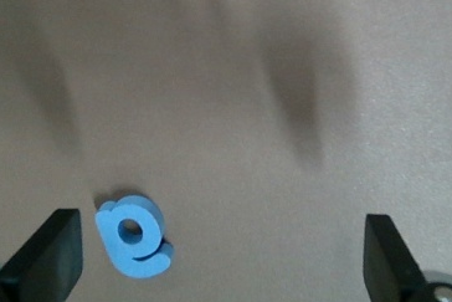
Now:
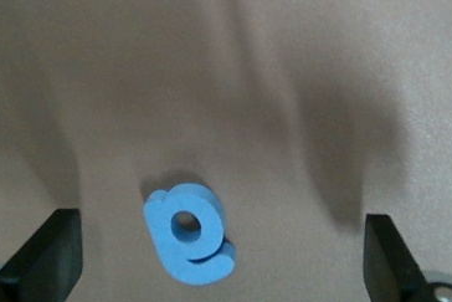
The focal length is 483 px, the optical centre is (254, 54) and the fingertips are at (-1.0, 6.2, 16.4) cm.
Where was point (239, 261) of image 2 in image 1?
[176, 257]
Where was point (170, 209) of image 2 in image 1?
[117, 217]
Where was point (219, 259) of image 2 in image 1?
[158, 257]
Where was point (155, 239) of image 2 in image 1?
[105, 241]
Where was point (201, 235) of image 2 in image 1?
[143, 238]
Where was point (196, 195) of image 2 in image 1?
[138, 206]
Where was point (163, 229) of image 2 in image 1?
[111, 233]
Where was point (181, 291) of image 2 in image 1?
[129, 283]
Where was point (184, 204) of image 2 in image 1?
[128, 213]
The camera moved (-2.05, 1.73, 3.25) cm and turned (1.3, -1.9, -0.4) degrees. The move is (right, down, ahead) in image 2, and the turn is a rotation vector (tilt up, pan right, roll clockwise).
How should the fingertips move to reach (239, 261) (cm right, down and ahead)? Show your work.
Same point in image 1: (176, 257)
Lens distortion: small
With the camera's turn undone = (176, 257) rotated by (-1.3, 1.9, 0.4) degrees = (190, 268)
Disparity in x = 190 - 239 = -49 px
Pixels from centre = 190 - 254 = -64 px
Depth = (focal length * move right - pixels from centre * move ahead) / disparity = (483 * (-2.05) - (-64) * 3.25) / (-49) = (-990.15 - (-208)) / (-49) = -782.15 / (-49) = 16.0 cm
Right of the camera = (x - centre x) * depth / focal length = (239 - 254) * 16.0 / 483 = -0.5 cm
Down from the camera = (y - centre y) * depth / focal length = (261 - 54) * 16.0 / 483 = 6.9 cm
Offset = (right, down, depth) - fingertips = (-0.5, 6.9, 16.0) - (-1.0, 6.2, 16.4) = (0.5, 0.7, -0.4) cm
Would the fingertips close on that exact spot? yes
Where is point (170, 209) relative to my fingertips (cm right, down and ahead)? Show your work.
Same point in image 1: (117, 217)
Lens distortion: small
With the camera's turn undone = (117, 217) rotated by (-1.3, 1.9, 0.4) degrees = (132, 227)
Disparity in x = 132 - 170 = -38 px
Pixels from centre = 132 - 254 = -122 px
Depth = (focal length * move right - pixels from centre * move ahead) / disparity = (483 * (-2.05) - (-122) * 3.25) / (-38) = (-990.15 - (-396.5)) / (-38) = -593.65 / (-38) = 15.6 cm
Right of the camera = (x - centre x) * depth / focal length = (170 - 254) * 15.6 / 483 = -2.7 cm
Down from the camera = (y - centre y) * depth / focal length = (209 - 54) * 15.6 / 483 = 5.0 cm
Offset = (right, down, depth) - fingertips = (-2.7, 5.0, 15.6) - (-1.0, 6.2, 16.4) = (-1.7, -1.2, -0.8) cm
Would the fingertips close on that exact spot? maybe
